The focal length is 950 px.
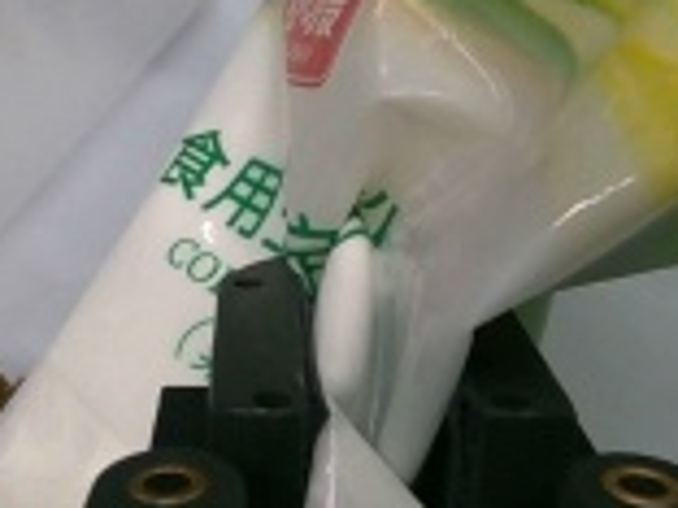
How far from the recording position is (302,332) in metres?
0.097

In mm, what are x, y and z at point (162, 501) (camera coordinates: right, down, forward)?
(-13, 19, 70)

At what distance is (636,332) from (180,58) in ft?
0.422

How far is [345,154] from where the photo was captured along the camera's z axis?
0.130 metres

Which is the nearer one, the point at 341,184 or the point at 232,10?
the point at 341,184

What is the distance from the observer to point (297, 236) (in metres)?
0.135

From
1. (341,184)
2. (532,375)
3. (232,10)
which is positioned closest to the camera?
(532,375)

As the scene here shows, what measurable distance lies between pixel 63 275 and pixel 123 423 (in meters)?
0.088

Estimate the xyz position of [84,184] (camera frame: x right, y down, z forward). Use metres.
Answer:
(-0.061, -0.016, 0.222)

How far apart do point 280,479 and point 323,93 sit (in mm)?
76

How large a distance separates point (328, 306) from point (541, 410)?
3.0 cm

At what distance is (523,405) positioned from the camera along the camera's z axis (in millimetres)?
84

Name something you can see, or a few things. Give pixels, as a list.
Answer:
- pouch (567, 110)

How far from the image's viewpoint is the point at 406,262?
0.112 metres

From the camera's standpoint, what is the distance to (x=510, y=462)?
8.2 centimetres

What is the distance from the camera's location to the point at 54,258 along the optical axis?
212mm

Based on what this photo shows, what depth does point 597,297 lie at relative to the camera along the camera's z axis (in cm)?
19.5

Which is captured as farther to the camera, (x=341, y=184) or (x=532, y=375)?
(x=341, y=184)
